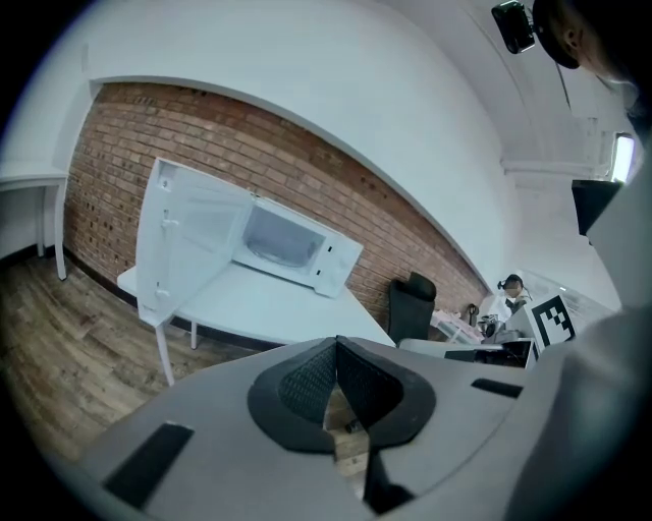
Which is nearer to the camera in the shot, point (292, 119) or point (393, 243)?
point (292, 119)

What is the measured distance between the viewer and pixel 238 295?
0.371m

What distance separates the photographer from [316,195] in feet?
2.761

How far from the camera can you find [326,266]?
59.5 centimetres

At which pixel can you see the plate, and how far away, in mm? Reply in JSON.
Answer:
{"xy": [273, 257], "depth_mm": 641}

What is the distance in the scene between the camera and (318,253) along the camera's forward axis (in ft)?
1.975

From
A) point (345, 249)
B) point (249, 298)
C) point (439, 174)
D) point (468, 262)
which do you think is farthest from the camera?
point (468, 262)

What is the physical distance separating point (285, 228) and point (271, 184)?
26.8cm

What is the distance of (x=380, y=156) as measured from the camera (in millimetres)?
739

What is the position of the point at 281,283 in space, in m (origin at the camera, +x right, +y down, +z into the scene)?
(-0.187, 0.089, 0.566)

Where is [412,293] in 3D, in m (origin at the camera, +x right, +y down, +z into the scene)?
(0.656, 0.273, 1.150)

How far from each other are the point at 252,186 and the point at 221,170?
19.7 cm

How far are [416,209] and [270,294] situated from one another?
1.096m

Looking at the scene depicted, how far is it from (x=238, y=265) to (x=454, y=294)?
7.553 ft

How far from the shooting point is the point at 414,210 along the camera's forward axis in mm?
1064

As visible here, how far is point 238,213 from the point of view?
391 millimetres

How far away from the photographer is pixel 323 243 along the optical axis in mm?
592

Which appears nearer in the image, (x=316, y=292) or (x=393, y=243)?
(x=316, y=292)
